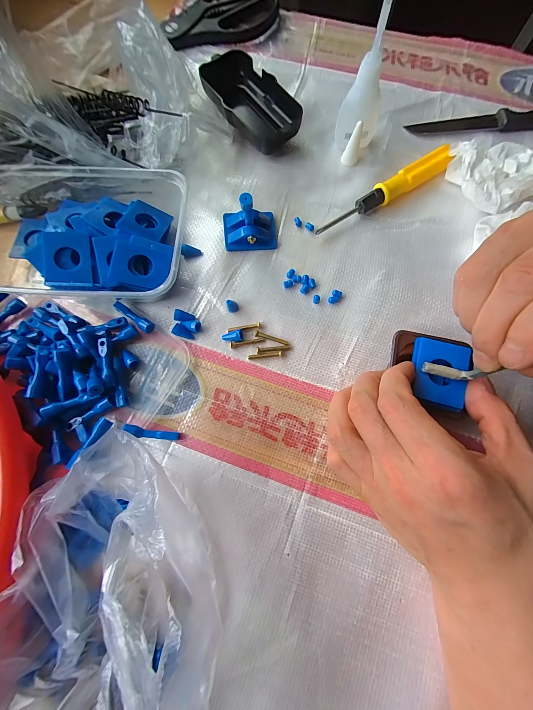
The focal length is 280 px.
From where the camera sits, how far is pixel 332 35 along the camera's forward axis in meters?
0.308

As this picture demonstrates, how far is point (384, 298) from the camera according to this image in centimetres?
22.8

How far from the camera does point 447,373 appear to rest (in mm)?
178

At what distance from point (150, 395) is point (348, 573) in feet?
0.601

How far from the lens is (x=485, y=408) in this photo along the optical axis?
16.7 cm

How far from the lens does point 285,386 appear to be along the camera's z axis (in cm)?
21.1

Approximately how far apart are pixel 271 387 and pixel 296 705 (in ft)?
0.623

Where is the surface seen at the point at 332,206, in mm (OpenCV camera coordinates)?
(60, -135, 254)

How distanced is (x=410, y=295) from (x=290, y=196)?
138 mm

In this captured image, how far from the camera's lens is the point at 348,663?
0.559 feet

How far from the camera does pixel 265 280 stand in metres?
0.236

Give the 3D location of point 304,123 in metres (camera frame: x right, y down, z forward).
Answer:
(0.037, -0.228, 0.275)

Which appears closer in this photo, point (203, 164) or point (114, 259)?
point (114, 259)

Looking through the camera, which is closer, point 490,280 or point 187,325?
point 490,280

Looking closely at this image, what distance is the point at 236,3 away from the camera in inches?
12.33

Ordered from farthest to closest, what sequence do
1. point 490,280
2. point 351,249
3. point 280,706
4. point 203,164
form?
point 203,164 → point 351,249 → point 280,706 → point 490,280

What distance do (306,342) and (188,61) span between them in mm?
345

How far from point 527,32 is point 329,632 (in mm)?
2135

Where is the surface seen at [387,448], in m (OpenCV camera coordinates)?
(0.066, 0.052, 0.154)

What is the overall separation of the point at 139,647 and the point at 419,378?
20.8 cm

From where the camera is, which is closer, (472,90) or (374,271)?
(374,271)

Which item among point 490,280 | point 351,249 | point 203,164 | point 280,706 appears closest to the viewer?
point 490,280

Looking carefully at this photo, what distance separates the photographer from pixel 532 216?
14.4 cm
